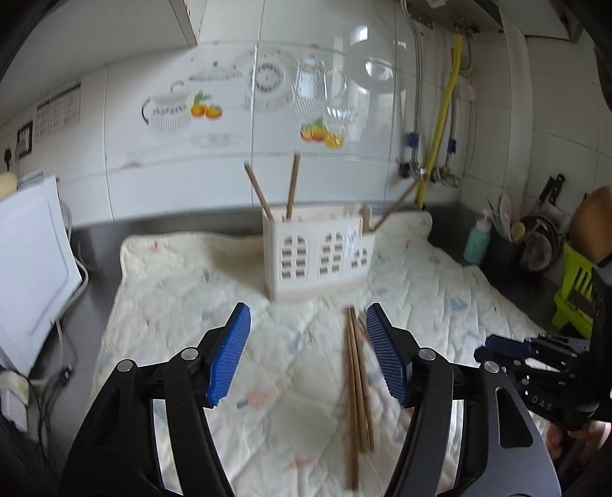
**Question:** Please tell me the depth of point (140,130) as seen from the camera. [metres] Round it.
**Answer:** I'd estimate 0.34 metres.

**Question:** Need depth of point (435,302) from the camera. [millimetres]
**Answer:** Depth: 391 millimetres.

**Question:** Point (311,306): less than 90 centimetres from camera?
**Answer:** yes

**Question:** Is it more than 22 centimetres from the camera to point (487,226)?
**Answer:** yes

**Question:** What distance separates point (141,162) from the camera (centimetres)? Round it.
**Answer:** 37 centimetres from the camera.

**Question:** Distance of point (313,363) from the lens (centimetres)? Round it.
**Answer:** Roughly 27 centimetres.

